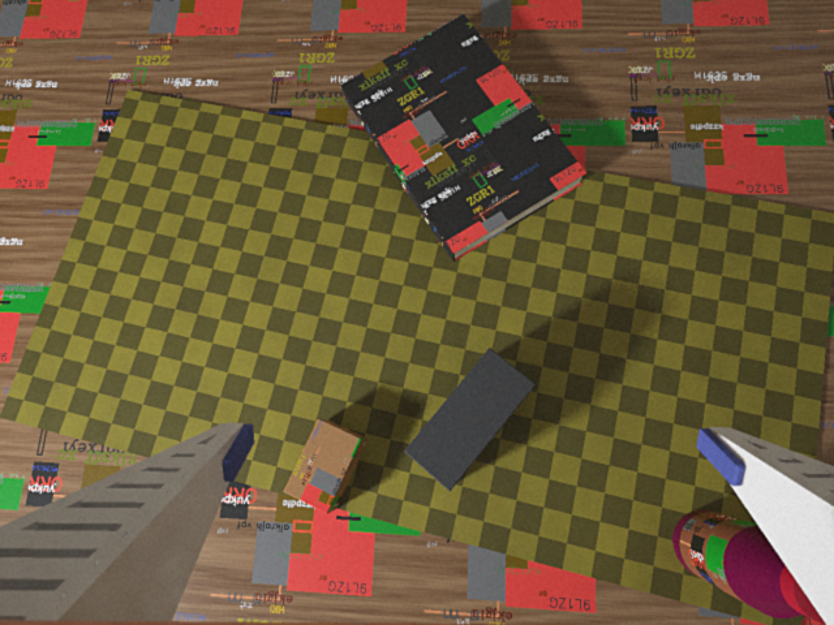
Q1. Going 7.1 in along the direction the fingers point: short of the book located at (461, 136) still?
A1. yep

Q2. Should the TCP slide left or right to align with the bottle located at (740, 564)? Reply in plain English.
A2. I'd say right.

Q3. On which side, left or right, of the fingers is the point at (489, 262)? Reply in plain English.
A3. Hmm, right.

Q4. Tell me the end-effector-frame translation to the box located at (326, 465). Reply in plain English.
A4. 3.3 in left, 7.3 in down and 11.0 in forward from the fingertips.

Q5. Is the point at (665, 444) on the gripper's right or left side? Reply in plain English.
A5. My answer: right.

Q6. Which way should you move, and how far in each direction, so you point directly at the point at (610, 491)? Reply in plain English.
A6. Approximately 5.6 in right and 8.3 in down.

